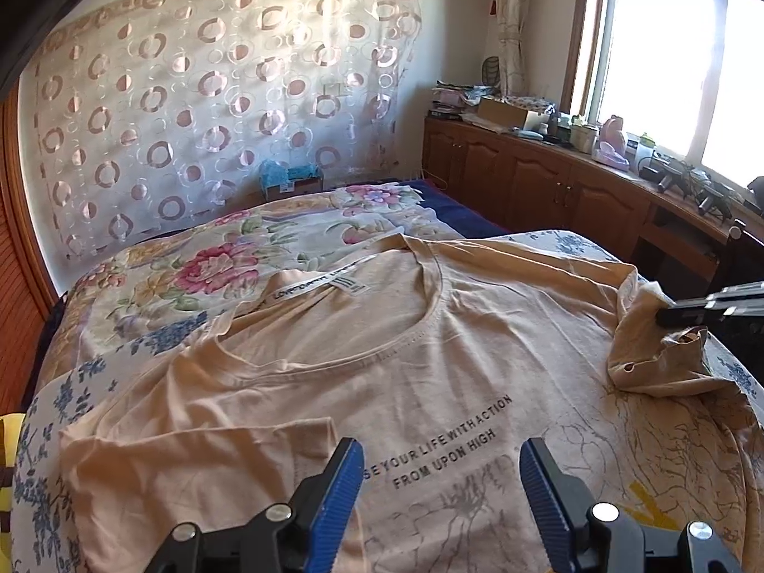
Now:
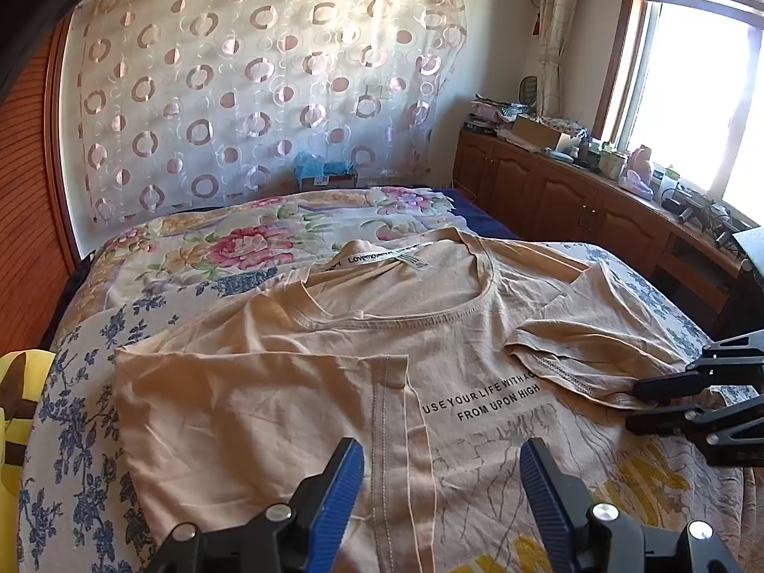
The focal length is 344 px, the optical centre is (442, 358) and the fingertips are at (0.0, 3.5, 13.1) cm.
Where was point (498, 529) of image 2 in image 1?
out of view
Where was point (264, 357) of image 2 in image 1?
[180, 436]
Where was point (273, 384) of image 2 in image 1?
[194, 464]
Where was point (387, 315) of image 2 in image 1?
[313, 361]
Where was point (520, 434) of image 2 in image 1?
[469, 499]
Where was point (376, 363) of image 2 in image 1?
[294, 432]
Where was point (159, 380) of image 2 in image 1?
[95, 465]
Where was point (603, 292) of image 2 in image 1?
[573, 290]
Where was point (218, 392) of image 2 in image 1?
[144, 476]
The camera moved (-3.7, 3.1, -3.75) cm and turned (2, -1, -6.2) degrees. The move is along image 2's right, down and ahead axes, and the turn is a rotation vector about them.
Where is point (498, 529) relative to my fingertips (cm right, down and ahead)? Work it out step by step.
Same point in image 1: out of view, so can't triangulate
Estimated depth ≈ 14.8 cm
Right of the camera ≈ 2.6 cm
Down from the camera ≈ 8.2 cm
From the fingertips = (right, down, depth) − fingertips = (2.6, 8.2, 14.8) − (0.0, 3.5, 13.1) = (2.6, 4.7, 1.7) cm
Between the fingers? no
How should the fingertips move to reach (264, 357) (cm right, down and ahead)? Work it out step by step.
Same point in image 1: (180, 436)
Lens distortion: too large to triangulate
Estimated depth ≈ 17.4 cm
Right of the camera ≈ -10.0 cm
Down from the camera ≈ 0.0 cm
From the fingertips = (right, down, depth) − fingertips = (-10.0, 0.0, 17.4) − (0.0, 3.5, 13.1) = (-10.0, -3.5, 4.3) cm
Between the fingers? no
